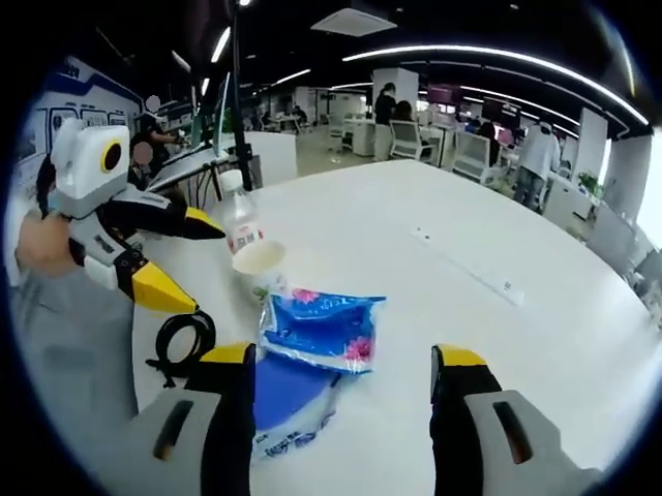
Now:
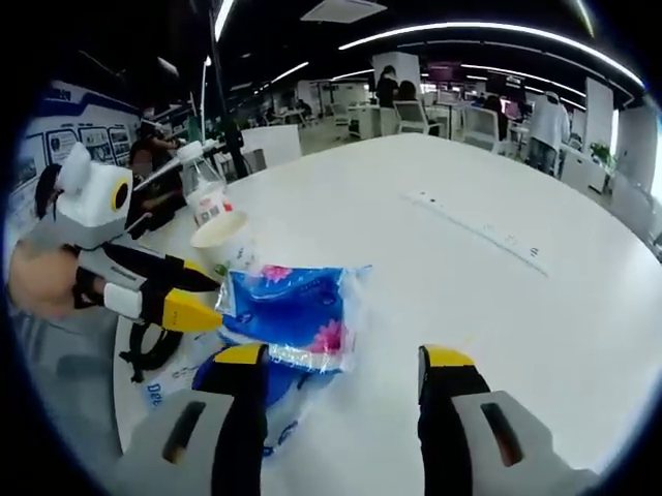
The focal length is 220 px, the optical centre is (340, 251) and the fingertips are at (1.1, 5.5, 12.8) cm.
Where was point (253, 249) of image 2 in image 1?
[285, 274]
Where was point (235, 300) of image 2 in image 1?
[276, 318]
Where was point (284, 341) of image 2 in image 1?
[321, 350]
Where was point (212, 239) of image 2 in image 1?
[254, 267]
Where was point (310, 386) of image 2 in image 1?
[343, 384]
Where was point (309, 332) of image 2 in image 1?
[341, 344]
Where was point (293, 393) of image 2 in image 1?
[328, 390]
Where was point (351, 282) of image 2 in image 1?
[378, 311]
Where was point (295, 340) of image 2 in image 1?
[330, 350]
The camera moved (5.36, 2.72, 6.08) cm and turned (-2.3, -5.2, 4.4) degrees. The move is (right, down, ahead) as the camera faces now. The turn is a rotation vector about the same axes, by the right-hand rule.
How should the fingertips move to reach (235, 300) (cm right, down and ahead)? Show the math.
Match in image 1: (276, 318)
Lens distortion: too large to triangulate
Depth ≈ 19.3 cm
Right of the camera ≈ -10.2 cm
Down from the camera ≈ 4.7 cm
Offset = (right, down, depth) - fingertips = (-10.2, 4.7, 19.3) - (1.1, 5.5, 12.8) = (-11.3, -0.8, 6.5) cm
Between the fingers? no
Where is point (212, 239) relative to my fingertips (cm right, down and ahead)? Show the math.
Match in image 1: (254, 267)
Lens distortion: too large to triangulate
Depth ≈ 20.8 cm
Right of the camera ≈ -13.8 cm
Down from the camera ≈ -1.3 cm
Offset = (right, down, depth) - fingertips = (-13.8, -1.3, 20.8) - (1.1, 5.5, 12.8) = (-14.9, -6.8, 8.0) cm
Between the fingers? no
